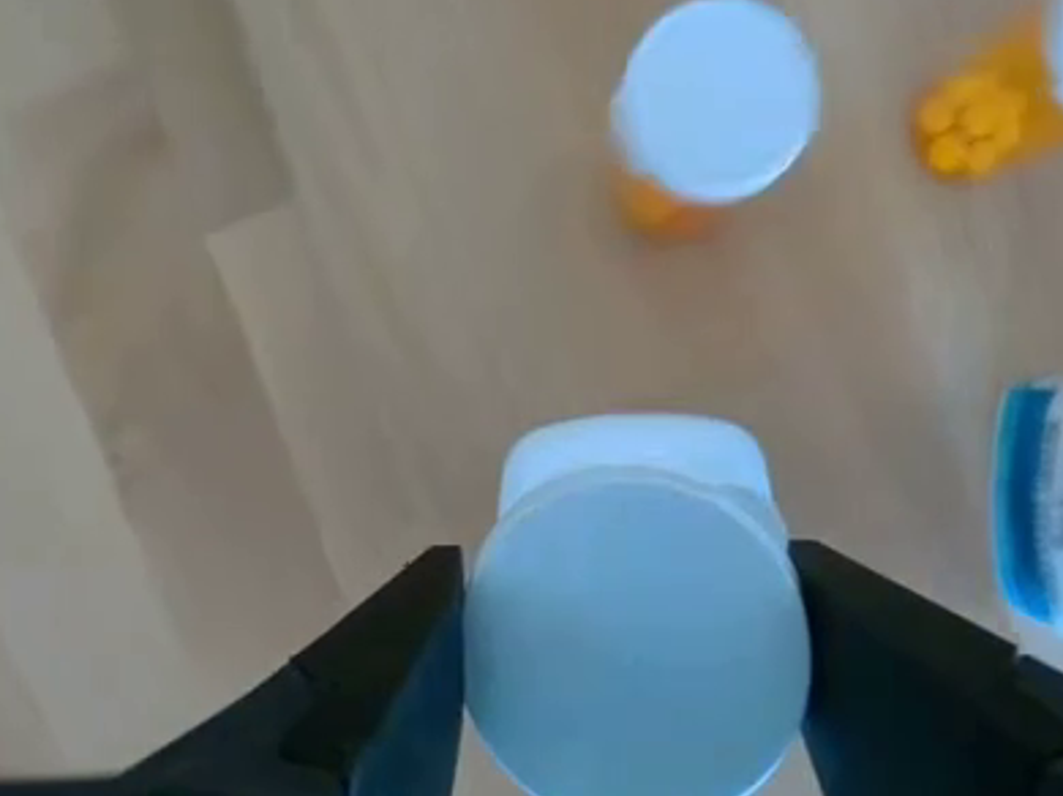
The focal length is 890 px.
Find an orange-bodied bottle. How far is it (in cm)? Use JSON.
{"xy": [718, 88], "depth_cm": 11.1}
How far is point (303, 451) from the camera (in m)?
0.224
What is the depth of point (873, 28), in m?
0.168
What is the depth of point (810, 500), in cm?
17.4
